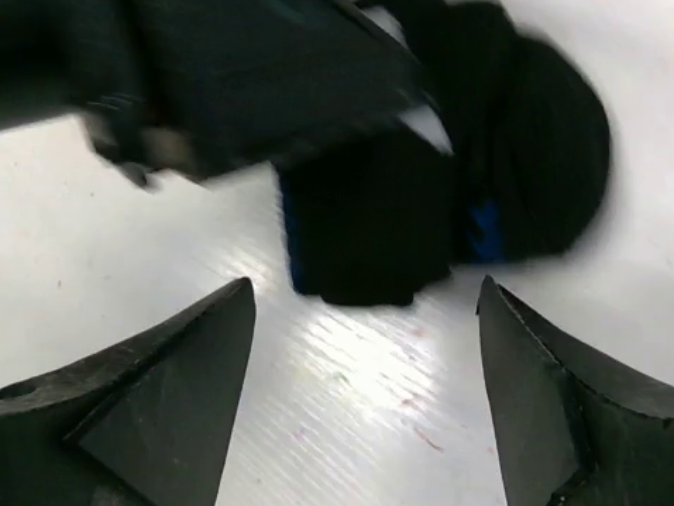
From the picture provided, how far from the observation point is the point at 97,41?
118 millimetres

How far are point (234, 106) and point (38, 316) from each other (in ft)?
0.783

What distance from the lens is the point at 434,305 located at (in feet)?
0.717

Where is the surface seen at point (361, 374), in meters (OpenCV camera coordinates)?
(0.010, 0.050, 0.230)

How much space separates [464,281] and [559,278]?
3.5cm

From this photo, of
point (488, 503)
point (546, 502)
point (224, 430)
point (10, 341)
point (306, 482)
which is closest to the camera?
point (546, 502)

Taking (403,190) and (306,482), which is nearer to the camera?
(403,190)

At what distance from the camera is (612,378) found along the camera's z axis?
0.264 feet

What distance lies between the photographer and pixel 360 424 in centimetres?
22.9

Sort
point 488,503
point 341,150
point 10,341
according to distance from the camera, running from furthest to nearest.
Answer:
point 10,341
point 488,503
point 341,150

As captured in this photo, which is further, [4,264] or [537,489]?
[4,264]

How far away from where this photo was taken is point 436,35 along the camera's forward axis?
0.191 m

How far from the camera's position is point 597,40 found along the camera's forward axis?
0.651 ft

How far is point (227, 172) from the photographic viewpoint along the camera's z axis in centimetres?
13.1

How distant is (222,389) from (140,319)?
177 millimetres

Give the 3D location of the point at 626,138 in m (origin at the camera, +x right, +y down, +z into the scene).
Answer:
(0.105, -0.041, 0.192)

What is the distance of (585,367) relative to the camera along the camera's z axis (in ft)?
0.281

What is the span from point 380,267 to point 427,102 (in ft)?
0.191

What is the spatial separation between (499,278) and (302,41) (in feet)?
0.385

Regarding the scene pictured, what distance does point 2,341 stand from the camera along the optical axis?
0.323 metres

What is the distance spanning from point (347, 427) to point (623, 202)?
13.9 centimetres

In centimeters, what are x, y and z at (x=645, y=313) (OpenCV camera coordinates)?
(10.7, 2.1, 18.5)
